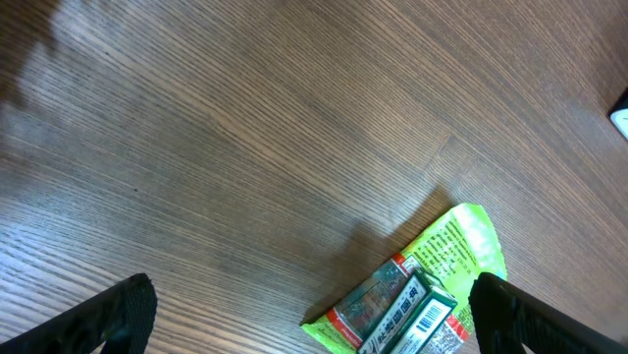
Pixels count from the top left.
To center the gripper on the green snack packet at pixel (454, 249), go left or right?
Right, judging by the image.

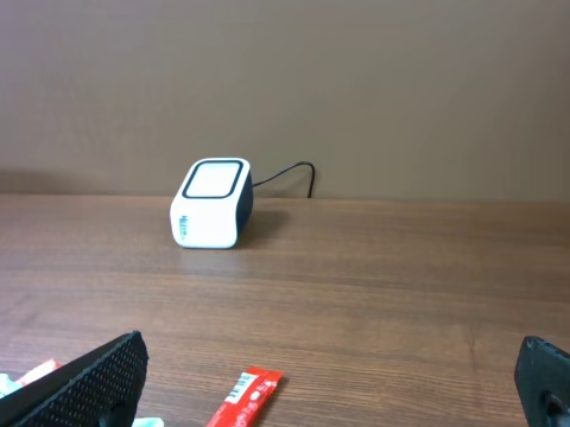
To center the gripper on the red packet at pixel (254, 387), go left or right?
Left, judging by the image.

